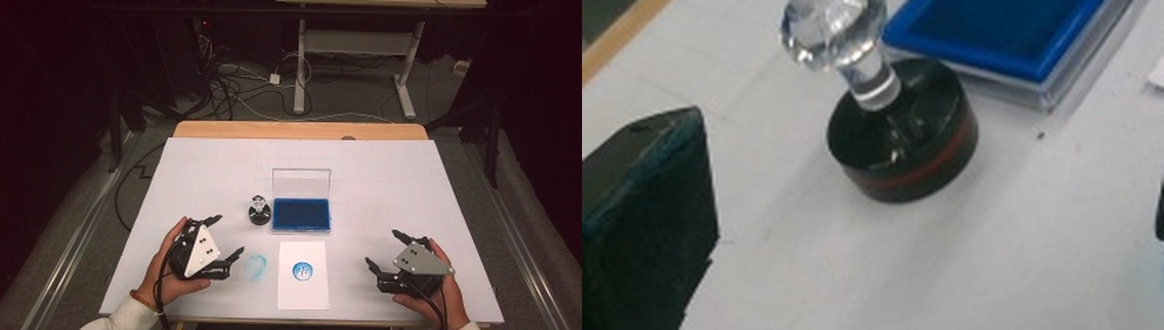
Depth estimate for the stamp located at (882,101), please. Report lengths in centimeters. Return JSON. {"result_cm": 20.2}
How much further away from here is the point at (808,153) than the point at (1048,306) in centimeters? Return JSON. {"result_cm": 8.9}
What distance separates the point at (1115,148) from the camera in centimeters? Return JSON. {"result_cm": 18.9}
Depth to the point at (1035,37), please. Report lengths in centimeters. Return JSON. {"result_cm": 21.6}
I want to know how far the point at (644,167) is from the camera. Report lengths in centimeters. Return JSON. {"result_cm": 8.5}
